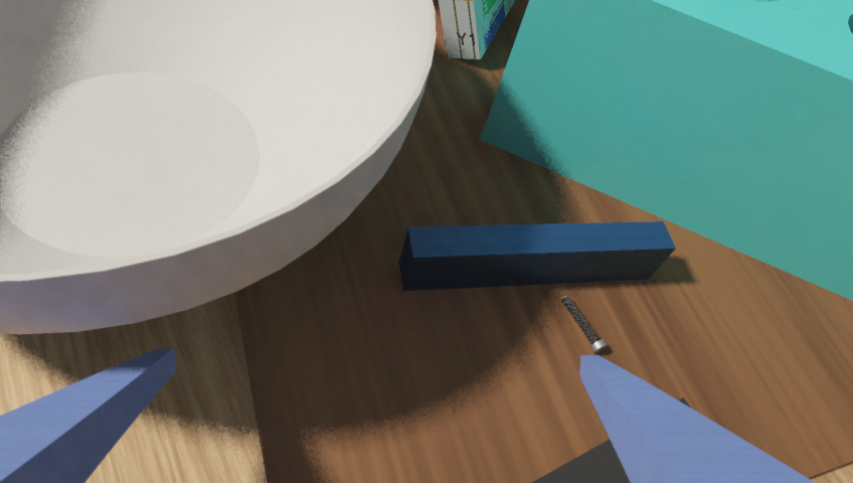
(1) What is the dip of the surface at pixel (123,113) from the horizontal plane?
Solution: about 0°
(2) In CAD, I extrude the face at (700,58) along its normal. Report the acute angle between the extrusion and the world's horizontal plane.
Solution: about 0°
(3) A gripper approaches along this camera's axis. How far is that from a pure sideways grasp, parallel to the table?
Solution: about 53°
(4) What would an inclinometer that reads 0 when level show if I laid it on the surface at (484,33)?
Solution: about 69°
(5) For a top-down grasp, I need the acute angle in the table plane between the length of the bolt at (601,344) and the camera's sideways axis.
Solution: about 62°
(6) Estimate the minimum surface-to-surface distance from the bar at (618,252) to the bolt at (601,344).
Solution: about 0.006 metres
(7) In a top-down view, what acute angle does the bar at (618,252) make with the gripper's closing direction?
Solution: about 10°
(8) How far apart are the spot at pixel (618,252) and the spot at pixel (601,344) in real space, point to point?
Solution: about 0.028 metres
